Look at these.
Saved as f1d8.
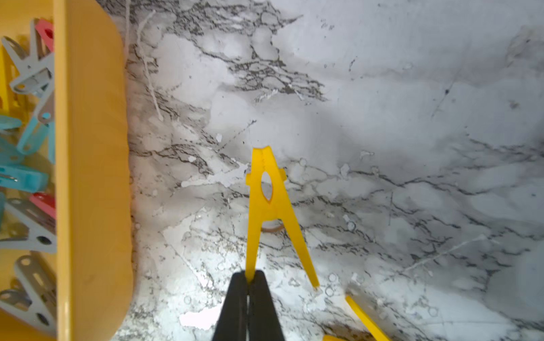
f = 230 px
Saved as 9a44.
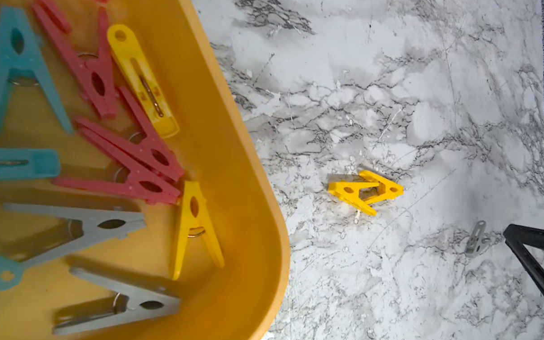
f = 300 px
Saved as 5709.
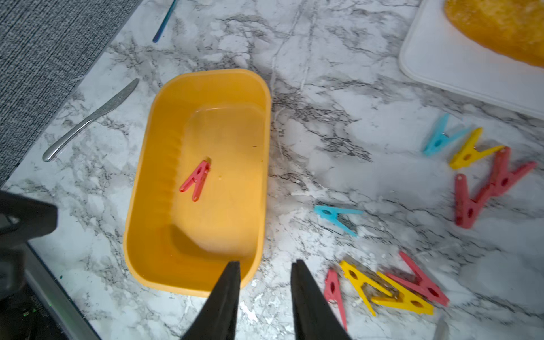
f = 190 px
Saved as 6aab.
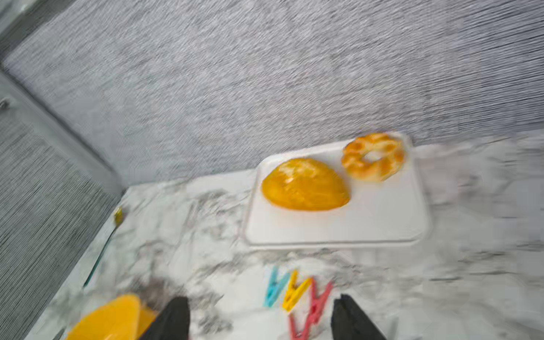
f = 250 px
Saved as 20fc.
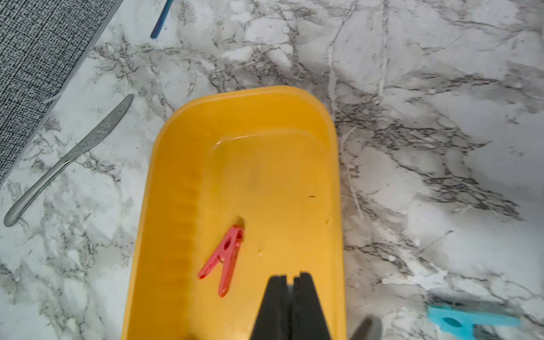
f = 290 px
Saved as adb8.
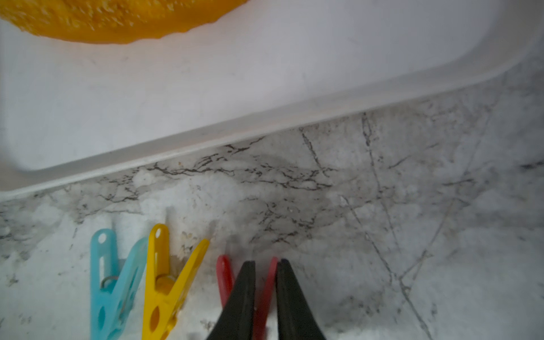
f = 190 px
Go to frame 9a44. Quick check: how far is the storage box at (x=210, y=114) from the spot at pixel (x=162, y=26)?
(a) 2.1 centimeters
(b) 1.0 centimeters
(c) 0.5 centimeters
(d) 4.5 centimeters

(d)

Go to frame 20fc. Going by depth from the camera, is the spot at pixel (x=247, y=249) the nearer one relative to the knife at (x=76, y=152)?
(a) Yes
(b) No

(a)

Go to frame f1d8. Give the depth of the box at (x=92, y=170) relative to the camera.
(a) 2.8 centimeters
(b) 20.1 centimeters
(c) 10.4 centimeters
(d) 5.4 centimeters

(c)

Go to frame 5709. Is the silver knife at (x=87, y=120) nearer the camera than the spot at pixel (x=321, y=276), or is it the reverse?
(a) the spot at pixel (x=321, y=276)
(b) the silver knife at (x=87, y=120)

(a)

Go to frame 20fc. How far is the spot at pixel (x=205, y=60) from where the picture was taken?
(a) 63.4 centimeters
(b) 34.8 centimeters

(b)

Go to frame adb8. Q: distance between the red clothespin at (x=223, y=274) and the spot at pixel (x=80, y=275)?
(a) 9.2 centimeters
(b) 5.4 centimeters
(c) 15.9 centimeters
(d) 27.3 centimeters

(a)

